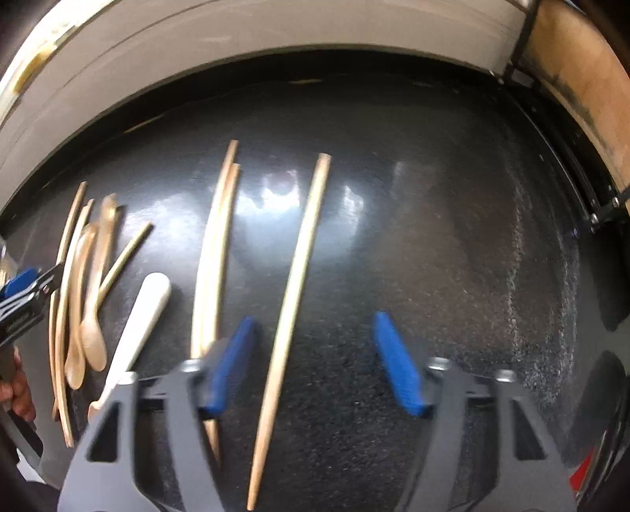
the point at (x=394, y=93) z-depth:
0.202 meters
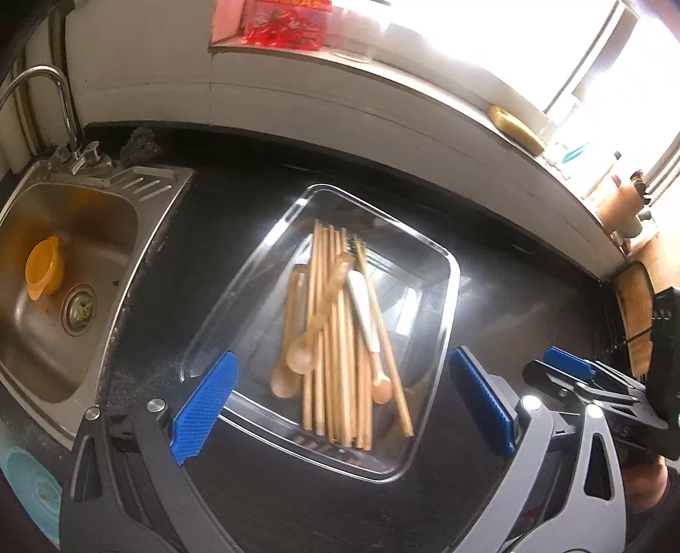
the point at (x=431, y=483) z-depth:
0.212 meters
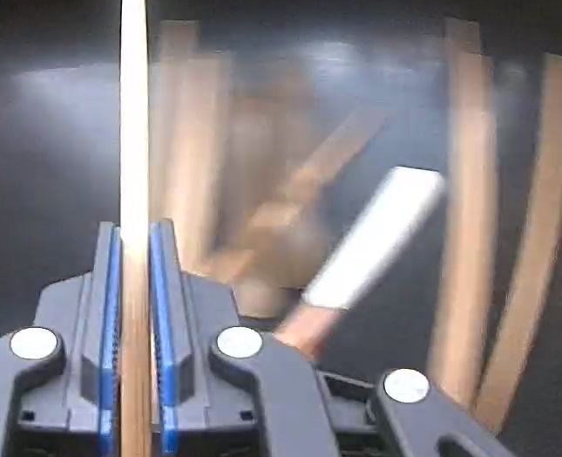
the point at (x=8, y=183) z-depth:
0.339 meters
